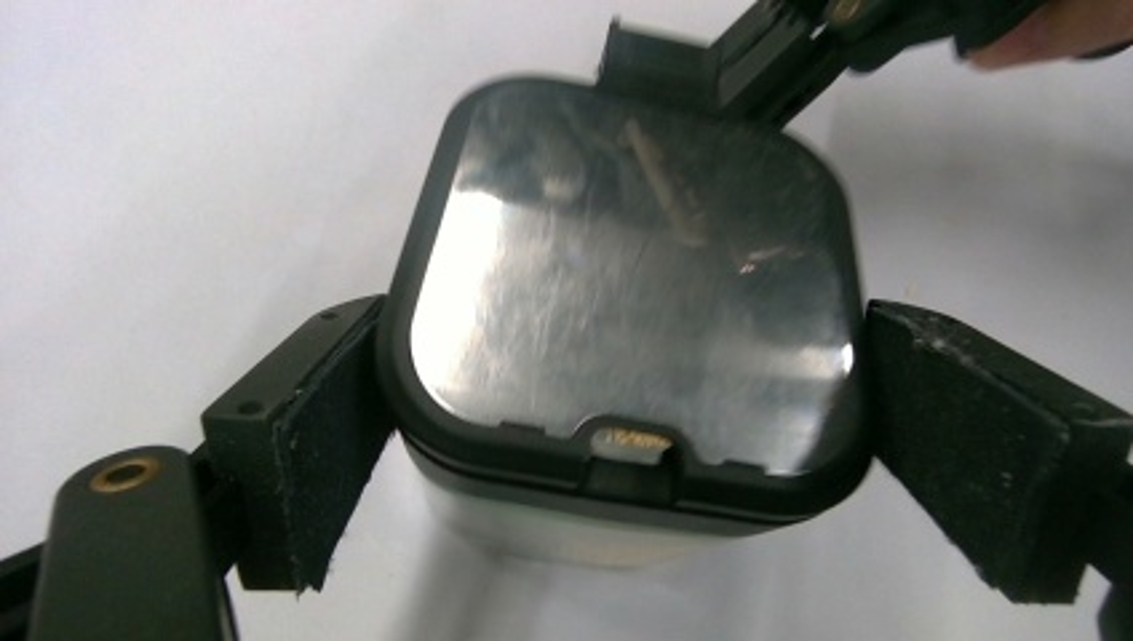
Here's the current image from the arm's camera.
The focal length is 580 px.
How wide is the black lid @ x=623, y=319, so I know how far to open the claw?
Looks like 6.5 cm.
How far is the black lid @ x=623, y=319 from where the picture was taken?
Approximately 8.0 cm.
